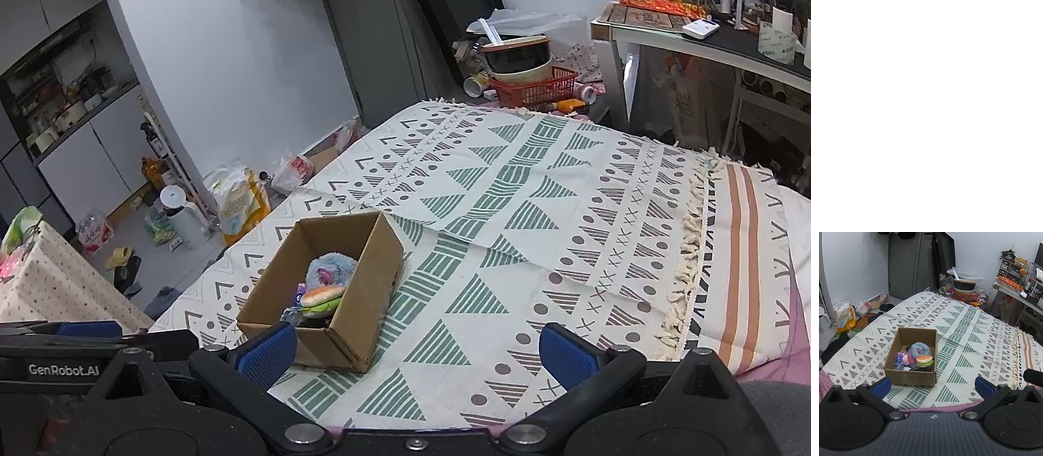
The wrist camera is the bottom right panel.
farther one between the spot at (881, 435) and the soft toy burger located at (924, 360):
The soft toy burger located at (924, 360)
farther one between the patterned blanket located at (969, 335) and the open cardboard box located at (910, 377):
The patterned blanket
farther one between the spot at (1013, 328) and the spot at (913, 398):
The spot at (1013, 328)
farther one between the spot at (914, 242) and the spot at (925, 296):
The spot at (914, 242)
